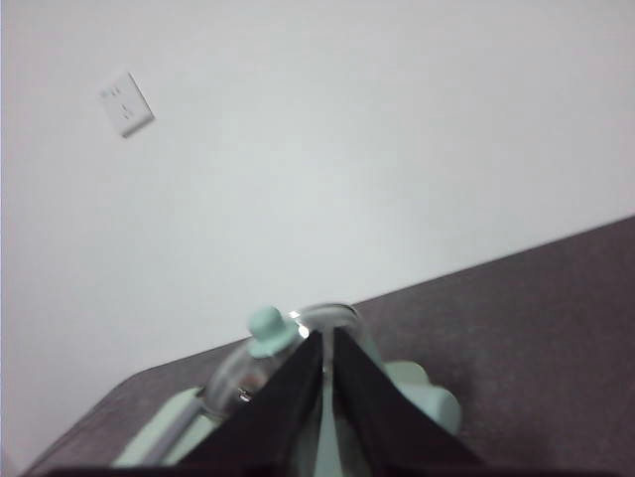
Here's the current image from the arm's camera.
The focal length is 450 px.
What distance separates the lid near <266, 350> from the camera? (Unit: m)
The estimated depth of the lid near <266, 350> from the camera is 0.383 metres.
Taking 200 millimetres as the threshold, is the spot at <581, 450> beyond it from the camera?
yes
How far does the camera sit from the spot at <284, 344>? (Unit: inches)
Seen from the camera, the spot at <284, 344> lies at a depth of 15.1 inches.
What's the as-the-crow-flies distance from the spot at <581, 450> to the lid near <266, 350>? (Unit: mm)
Taking depth into account, the spot at <581, 450> and the lid near <266, 350> are 260 millimetres apart.
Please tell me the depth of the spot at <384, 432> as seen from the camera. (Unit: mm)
The distance between the lens and the spot at <384, 432> is 73 millimetres.
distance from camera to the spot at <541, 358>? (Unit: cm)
From the lens, the spot at <541, 358> is about 46.3 centimetres away.
